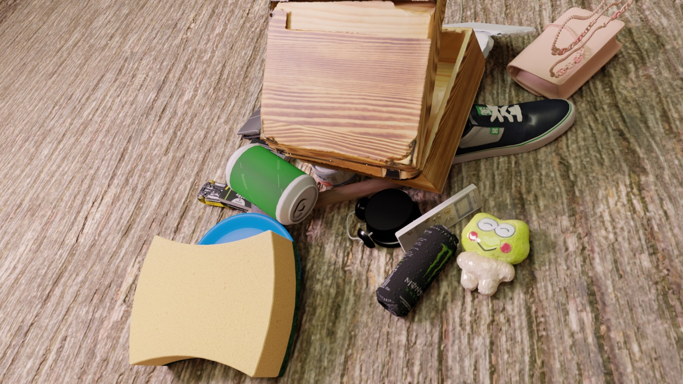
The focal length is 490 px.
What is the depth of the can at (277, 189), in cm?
78.6
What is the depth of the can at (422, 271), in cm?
68.1
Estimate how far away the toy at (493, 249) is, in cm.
66.2
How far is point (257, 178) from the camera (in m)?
0.924
